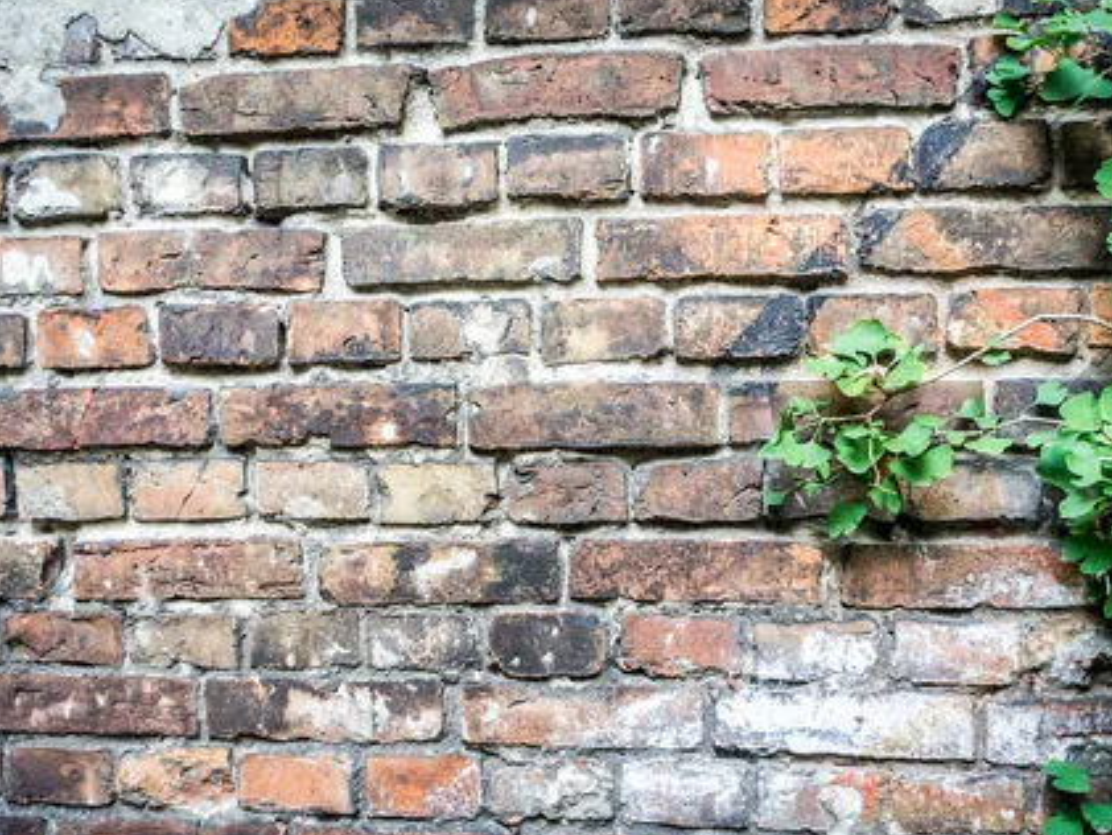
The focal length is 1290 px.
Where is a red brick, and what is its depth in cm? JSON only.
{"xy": [830, 77], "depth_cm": 126.2}
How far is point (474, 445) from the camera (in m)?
1.296
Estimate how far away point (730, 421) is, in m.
1.276
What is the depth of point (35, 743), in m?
1.344
